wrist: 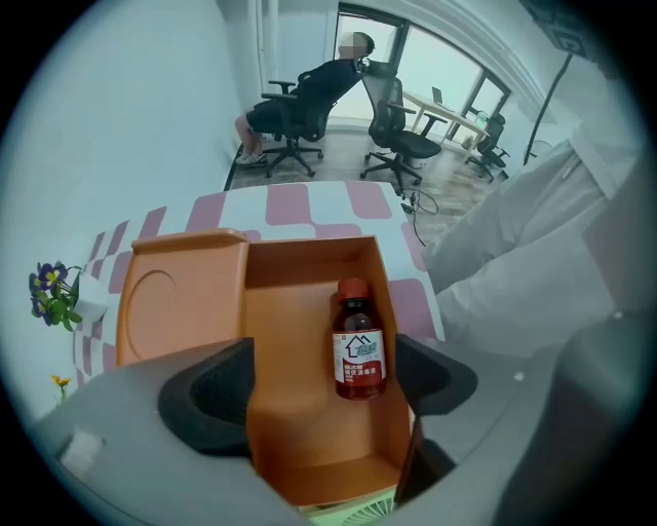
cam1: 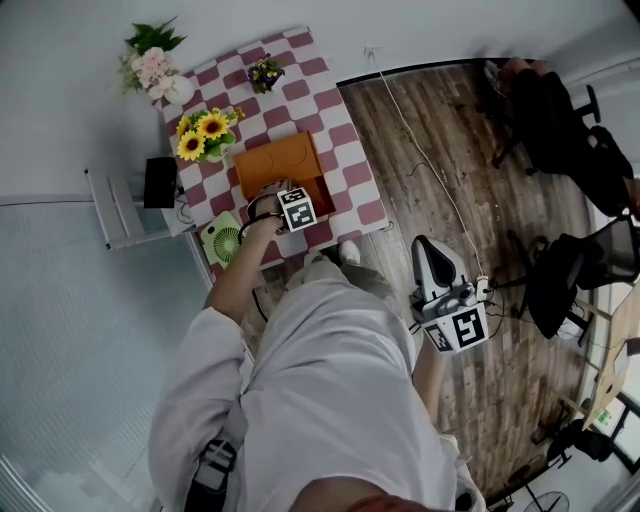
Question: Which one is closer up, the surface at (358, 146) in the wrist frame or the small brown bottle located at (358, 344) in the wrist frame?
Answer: The small brown bottle located at (358, 344) in the wrist frame

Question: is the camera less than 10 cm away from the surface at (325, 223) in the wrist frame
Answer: Nope

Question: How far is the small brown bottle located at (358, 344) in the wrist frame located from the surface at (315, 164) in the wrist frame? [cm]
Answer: 173.4 cm

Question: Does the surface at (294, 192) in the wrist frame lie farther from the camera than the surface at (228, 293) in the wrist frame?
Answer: Yep

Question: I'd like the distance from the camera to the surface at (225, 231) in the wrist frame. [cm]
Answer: 10.9 cm

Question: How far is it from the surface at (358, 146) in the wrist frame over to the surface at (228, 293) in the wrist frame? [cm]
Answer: 224.8 cm

